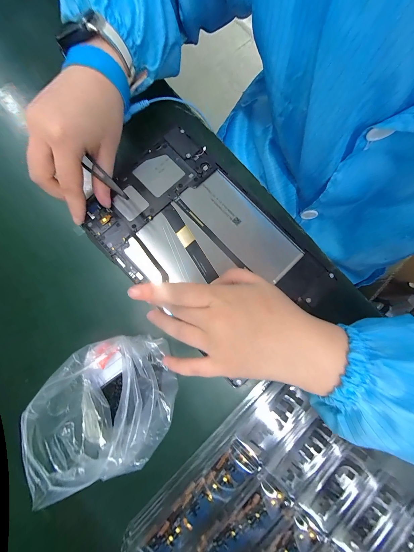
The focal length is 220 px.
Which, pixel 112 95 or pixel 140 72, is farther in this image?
pixel 140 72

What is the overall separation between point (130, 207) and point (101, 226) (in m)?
0.04

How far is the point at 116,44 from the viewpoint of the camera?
0.619 feet

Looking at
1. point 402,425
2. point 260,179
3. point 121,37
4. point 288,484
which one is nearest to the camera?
point 402,425

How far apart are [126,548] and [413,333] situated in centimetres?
29.9

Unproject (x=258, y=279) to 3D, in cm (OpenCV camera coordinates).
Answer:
(4.4, 0.3, 18.8)

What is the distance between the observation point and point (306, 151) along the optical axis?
22.0 cm

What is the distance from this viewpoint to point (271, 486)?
0.700ft

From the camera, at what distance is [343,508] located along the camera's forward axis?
0.21 meters

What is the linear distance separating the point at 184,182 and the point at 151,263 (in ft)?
0.31

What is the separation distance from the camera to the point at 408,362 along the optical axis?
0.13m

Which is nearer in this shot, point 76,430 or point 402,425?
point 402,425

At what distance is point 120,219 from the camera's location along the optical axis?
22.7cm

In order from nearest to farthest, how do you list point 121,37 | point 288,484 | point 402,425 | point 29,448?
point 402,425 → point 29,448 → point 121,37 → point 288,484

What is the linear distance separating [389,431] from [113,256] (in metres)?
0.25

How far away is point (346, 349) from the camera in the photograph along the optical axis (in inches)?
5.83

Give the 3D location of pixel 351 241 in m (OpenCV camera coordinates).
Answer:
(0.173, -0.041, 0.264)

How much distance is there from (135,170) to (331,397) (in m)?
0.27

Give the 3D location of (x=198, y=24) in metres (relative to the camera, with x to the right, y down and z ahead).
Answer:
(-0.010, -0.286, 0.252)

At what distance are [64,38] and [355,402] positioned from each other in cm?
35.5

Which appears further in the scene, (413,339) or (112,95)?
(112,95)

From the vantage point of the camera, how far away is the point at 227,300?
167mm

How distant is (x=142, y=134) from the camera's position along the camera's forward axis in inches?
9.73
